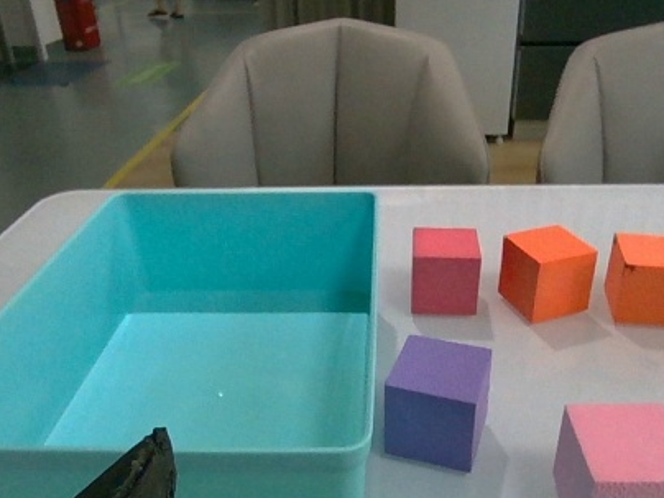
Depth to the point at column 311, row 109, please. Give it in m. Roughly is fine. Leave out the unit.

1.07

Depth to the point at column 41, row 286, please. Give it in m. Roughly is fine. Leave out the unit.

0.47

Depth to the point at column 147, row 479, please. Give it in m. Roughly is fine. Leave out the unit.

0.09

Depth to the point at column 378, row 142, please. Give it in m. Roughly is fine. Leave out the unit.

1.05

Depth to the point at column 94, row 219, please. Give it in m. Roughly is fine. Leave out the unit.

0.56

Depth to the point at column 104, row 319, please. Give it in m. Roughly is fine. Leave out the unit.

0.56

